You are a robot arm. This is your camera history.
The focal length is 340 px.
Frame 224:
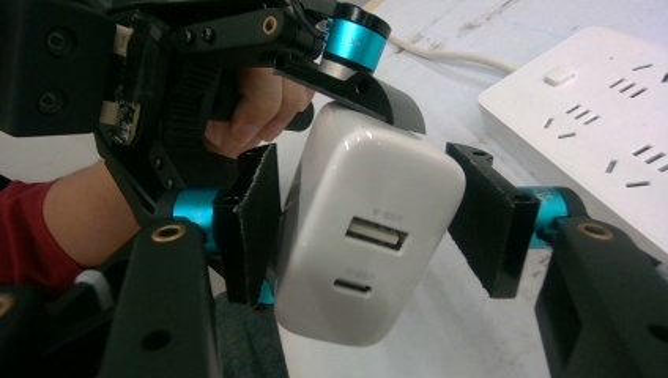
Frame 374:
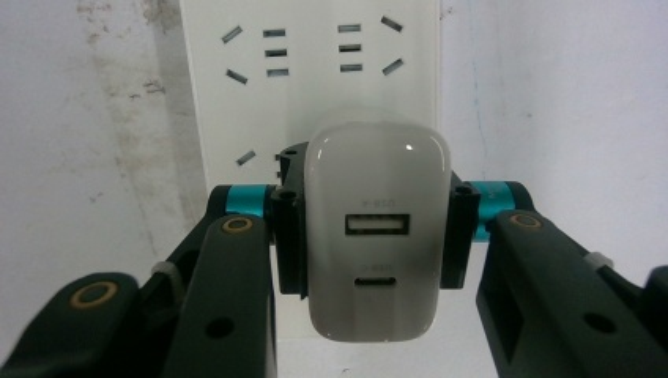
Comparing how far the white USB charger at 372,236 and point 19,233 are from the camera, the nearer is the white USB charger at 372,236.
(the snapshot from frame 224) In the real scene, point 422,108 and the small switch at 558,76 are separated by 11.2 cm, point to point.
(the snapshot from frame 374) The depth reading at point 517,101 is 14.8 cm.
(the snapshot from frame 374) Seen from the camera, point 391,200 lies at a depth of 8.1 cm.
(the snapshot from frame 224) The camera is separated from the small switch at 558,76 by 20.6 cm.
